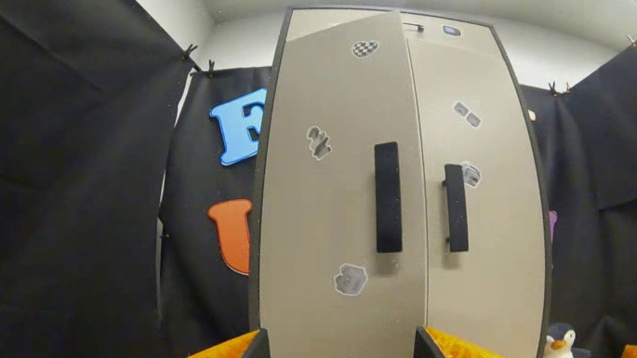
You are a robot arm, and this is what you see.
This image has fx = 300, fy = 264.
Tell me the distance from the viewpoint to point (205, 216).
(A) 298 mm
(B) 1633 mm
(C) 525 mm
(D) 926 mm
D
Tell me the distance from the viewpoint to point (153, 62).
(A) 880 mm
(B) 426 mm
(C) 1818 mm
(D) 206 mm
A
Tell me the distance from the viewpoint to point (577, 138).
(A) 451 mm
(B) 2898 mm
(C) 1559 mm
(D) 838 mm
D
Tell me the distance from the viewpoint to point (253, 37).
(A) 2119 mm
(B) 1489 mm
A
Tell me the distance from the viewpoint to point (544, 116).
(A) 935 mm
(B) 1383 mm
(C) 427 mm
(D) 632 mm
A
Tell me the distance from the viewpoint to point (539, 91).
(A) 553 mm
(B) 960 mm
B
